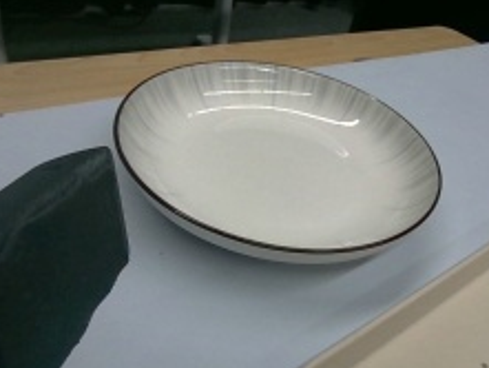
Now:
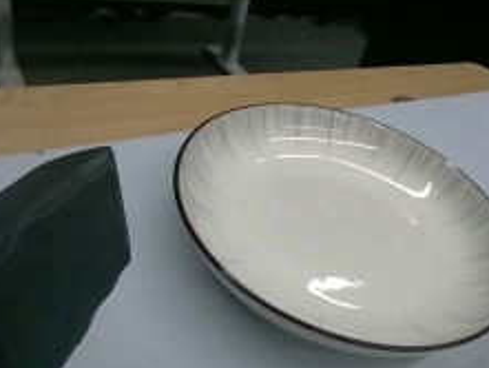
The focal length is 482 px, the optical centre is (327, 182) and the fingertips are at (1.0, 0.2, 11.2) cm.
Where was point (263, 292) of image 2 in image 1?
[202, 218]
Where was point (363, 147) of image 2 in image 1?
[307, 96]
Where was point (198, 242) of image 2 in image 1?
[137, 180]
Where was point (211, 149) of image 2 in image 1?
[156, 103]
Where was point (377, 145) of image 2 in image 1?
[317, 94]
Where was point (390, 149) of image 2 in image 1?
[332, 98]
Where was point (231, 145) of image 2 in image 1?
[176, 99]
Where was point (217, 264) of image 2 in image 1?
[158, 198]
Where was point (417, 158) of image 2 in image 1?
[357, 104]
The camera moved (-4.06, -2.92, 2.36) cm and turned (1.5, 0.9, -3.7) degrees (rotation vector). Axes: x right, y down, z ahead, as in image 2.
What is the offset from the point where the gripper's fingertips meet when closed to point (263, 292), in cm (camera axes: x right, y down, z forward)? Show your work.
Same point in image 1: (202, 218)
Lens distortion: small
Corrected for the turn = (202, 218) rotated by (-1.5, -0.9, 3.7) degrees = (191, 222)
Disparity in x = 191 − 263 = -72 px
Pixels from centre = 191 − 327 = -136 px
Depth = (focal length × move right − pixels from centre × move ahead) ÷ disparity = (482 × (-4.06) − (-136) × 2.36) ÷ (-72) = (-1956.92 − (-320.96)) ÷ (-72) = -1635.96 ÷ (-72) = 22.7 cm
Right of the camera = (x − centre x) × depth ÷ focal length = (263 − 327) × 22.7 ÷ 482 = -3.0 cm
Down from the camera = (y − centre y) × depth ÷ focal length = (292 − 182) × 22.7 ÷ 482 = 5.2 cm
Offset = (right, down, depth) − fingertips = (-3.0, 5.2, 22.7) − (1.0, 0.2, 11.2) = (-4.0, 5.0, 11.5) cm
Between the fingers? no
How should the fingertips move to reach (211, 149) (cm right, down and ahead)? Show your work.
Same point in image 1: (156, 103)
Lens distortion: small
Corrected for the turn = (156, 103) rotated by (-1.5, -0.9, 3.7) degrees = (153, 104)
Disparity in x = 153 − 211 = -58 px
Pixels from centre = 153 − 327 = -174 px
Depth = (focal length × move right − pixels from centre × move ahead) ÷ disparity = (482 × (-4.06) − (-174) × 2.36) ÷ (-58) = (-1956.92 − (-410.64)) ÷ (-58) = -1546.28 ÷ (-58) = 26.7 cm
Right of the camera = (x − centre x) × depth ÷ focal length = (211 − 327) × 26.7 ÷ 482 = -6.4 cm
Down from the camera = (y − centre y) × depth ÷ focal length = (149 − 182) × 26.7 ÷ 482 = -1.8 cm
Offset = (right, down, depth) − fingertips = (-6.4, -1.8, 26.7) − (1.0, 0.2, 11.2) = (-7.4, -2.0, 15.5) cm
Between the fingers? no
